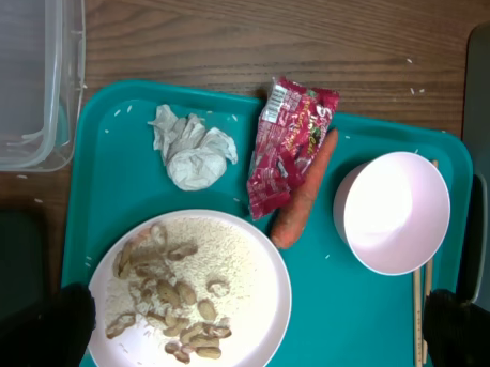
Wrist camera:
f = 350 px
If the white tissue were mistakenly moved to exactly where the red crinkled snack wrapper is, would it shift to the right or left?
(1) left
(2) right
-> (2)
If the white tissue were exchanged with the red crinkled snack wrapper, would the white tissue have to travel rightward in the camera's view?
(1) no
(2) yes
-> (2)
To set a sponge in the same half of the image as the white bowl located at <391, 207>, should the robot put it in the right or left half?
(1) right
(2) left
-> (1)
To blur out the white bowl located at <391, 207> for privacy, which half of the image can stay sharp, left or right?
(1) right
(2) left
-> (2)
